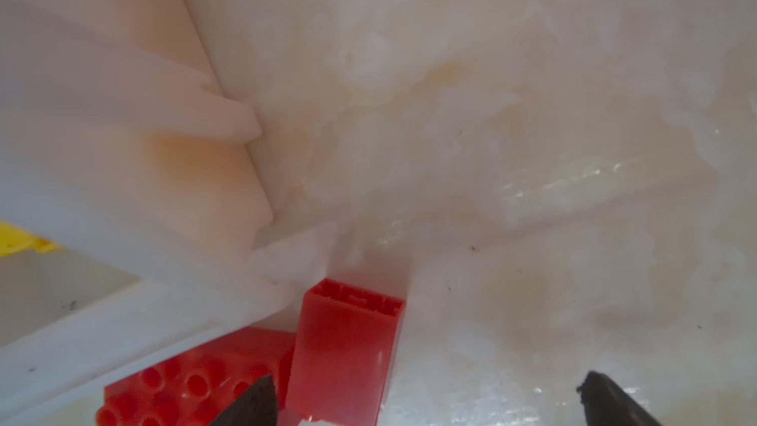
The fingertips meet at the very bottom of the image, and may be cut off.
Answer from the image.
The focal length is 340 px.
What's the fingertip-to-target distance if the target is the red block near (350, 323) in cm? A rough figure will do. 3
